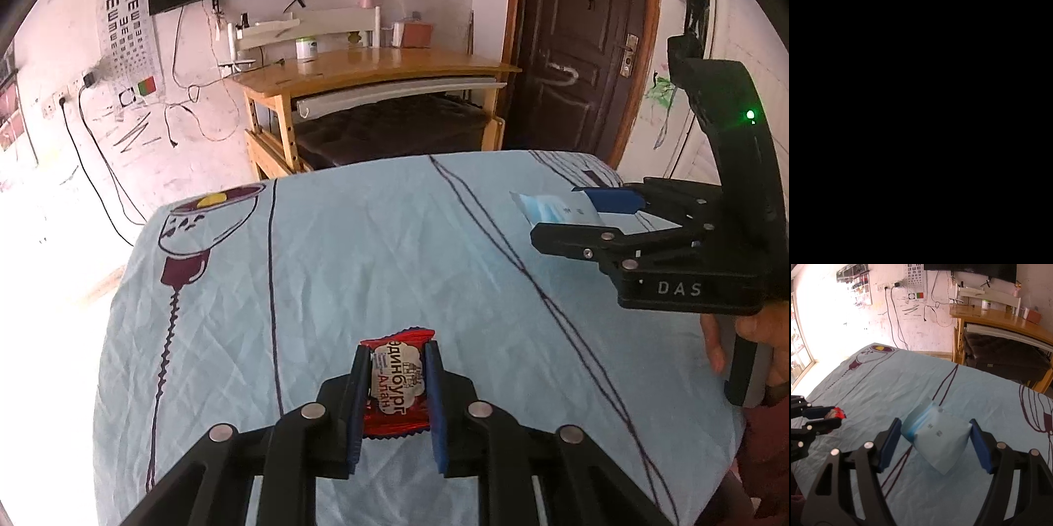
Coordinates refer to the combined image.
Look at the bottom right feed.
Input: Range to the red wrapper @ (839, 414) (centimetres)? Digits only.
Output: 14.3
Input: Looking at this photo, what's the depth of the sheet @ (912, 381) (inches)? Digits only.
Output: 8.6
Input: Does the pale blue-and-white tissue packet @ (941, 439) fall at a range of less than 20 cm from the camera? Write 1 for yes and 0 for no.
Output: 1
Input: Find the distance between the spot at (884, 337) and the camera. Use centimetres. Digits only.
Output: 149.4
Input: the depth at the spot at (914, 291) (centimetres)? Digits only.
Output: 99.8
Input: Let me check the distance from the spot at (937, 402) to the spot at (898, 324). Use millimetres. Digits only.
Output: 1484
